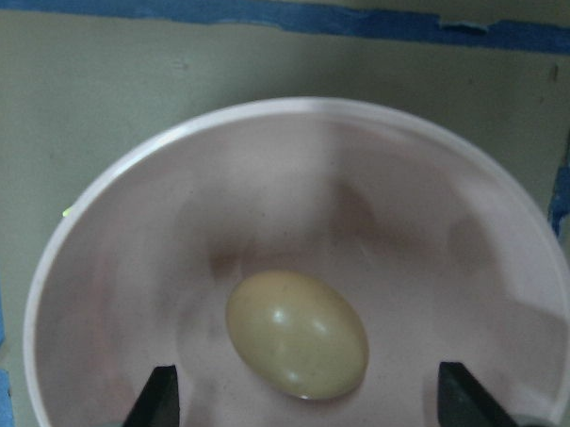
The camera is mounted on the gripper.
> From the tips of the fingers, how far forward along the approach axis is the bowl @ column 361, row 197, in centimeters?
Still 1.1 centimeters.
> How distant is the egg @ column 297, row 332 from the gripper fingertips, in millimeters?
My estimate: 20 millimeters.
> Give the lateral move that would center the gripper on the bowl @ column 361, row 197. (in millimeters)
From here, 21 millimeters right.
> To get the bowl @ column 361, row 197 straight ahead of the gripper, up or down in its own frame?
It's up.
